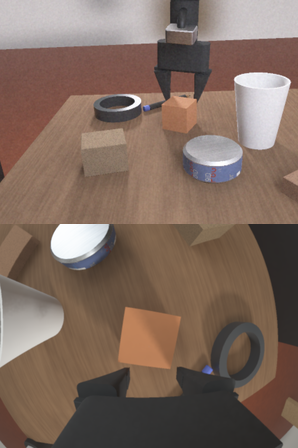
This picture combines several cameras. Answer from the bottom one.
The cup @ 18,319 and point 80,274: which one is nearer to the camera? cup @ 18,319
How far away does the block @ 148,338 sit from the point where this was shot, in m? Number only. 0.116
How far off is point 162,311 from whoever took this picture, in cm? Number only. 16.3
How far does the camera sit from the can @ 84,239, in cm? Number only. 10.9
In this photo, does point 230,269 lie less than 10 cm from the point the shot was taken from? Nope.
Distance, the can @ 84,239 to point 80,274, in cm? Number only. 4.9
